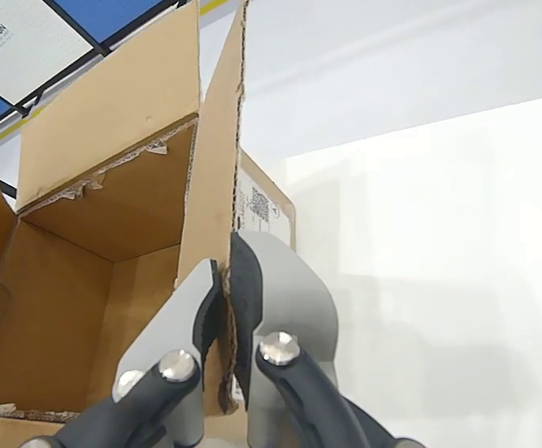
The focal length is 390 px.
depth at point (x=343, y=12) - 1539mm
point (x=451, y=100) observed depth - 1114mm
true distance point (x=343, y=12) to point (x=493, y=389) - 1587mm
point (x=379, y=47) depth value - 1349mm
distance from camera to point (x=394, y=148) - 384mm
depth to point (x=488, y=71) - 1092mm
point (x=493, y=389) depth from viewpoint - 262mm
